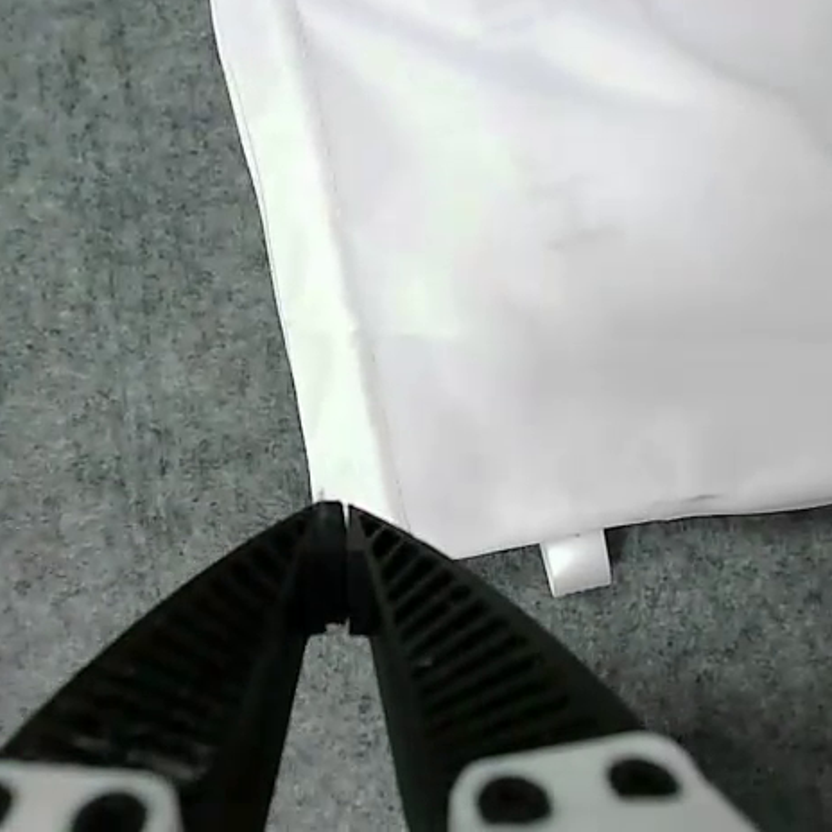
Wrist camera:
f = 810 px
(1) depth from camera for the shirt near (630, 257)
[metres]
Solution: ~0.192 metres
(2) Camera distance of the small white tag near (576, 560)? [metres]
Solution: ~0.194 metres
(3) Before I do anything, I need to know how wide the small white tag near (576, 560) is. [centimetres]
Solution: ~1.5 centimetres
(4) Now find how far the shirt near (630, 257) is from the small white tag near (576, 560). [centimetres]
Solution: ~7.3 centimetres
